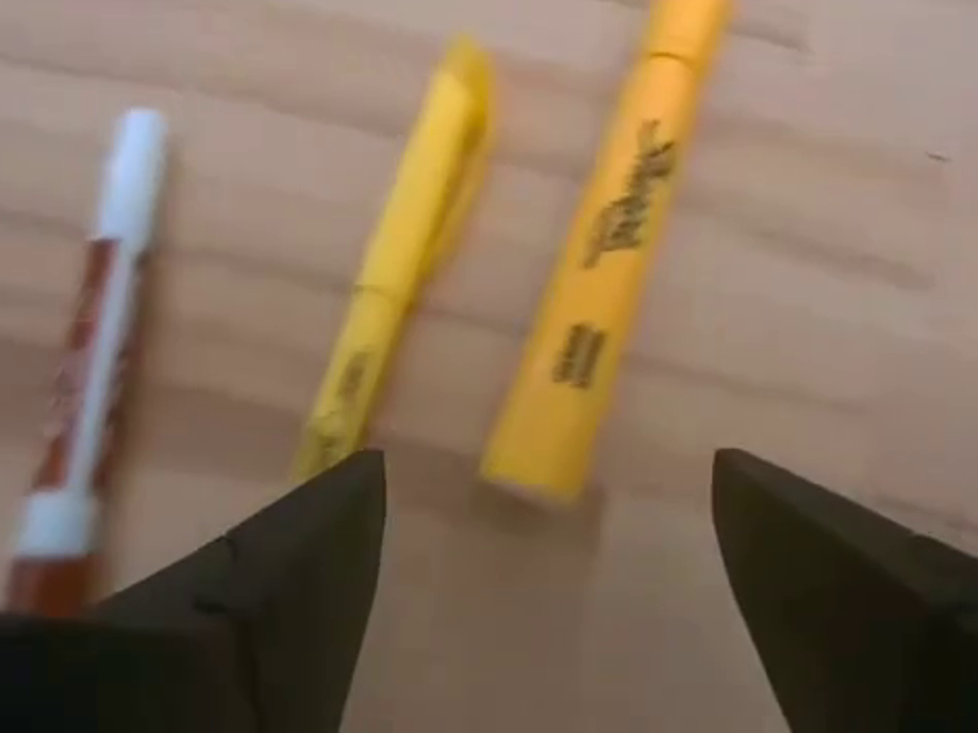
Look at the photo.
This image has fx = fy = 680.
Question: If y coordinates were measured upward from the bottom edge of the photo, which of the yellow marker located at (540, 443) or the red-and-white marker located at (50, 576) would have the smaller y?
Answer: the red-and-white marker

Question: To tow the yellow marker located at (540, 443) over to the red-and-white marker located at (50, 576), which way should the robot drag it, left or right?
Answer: left

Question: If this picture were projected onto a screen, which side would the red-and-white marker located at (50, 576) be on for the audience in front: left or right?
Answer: left

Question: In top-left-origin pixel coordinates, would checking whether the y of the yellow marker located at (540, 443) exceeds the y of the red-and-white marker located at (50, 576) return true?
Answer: no

